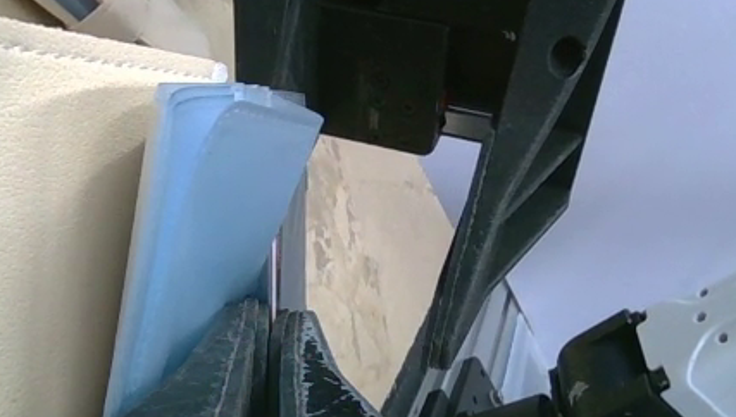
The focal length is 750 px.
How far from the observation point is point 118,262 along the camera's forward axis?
0.109 m

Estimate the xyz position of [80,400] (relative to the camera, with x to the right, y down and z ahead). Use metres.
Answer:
(-0.043, 0.028, 0.107)

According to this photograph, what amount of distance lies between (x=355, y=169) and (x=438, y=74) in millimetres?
350

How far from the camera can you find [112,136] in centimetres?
10.4

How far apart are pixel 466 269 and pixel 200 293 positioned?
0.086 m

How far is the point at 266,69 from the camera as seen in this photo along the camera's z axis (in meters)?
0.197

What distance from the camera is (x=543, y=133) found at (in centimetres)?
18.6

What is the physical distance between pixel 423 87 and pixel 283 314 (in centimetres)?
10.8

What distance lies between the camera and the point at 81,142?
0.330ft

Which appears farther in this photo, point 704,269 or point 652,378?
point 704,269

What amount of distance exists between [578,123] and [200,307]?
0.445 feet

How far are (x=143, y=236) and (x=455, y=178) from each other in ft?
2.148

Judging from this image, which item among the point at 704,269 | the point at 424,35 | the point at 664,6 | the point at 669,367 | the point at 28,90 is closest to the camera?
the point at 28,90

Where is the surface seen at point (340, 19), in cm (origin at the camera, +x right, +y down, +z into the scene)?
(-0.8, -5.4, 21.2)

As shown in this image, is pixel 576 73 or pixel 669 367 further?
pixel 669 367

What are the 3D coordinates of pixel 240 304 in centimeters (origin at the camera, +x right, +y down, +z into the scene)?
(-2.3, 1.7, 13.1)

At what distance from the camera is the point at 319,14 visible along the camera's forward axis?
0.210 m

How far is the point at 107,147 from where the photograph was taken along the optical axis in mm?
104

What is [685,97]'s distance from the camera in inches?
26.82

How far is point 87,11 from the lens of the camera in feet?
1.018

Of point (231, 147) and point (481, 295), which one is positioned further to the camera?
point (481, 295)

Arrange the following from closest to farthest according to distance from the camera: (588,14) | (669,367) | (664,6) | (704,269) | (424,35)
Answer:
1. (588,14)
2. (424,35)
3. (669,367)
4. (664,6)
5. (704,269)

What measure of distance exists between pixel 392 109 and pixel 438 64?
21 mm
